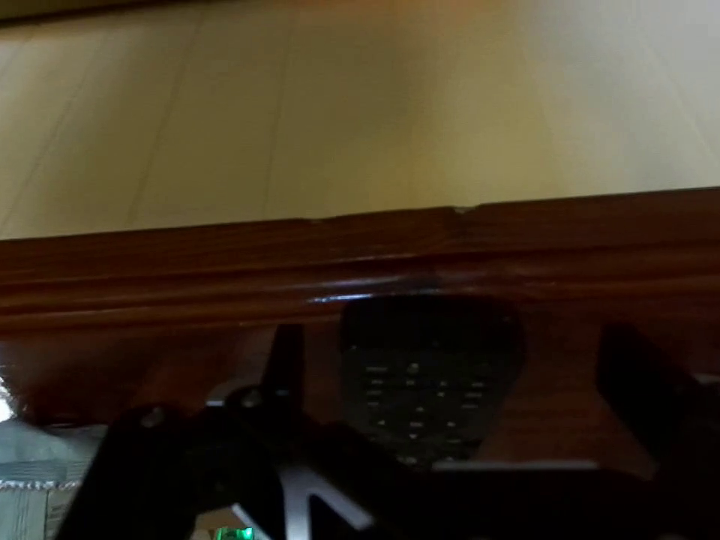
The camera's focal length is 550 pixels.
Pick the farther one: the black remote control at (430, 374) or the spot at (345, 502).
=> The black remote control at (430, 374).
Pick the farther one: the spot at (646, 327) or the spot at (504, 25).
=> The spot at (504, 25).
Pick the farther one: the spot at (321, 64) or the spot at (69, 459).
=> The spot at (321, 64).
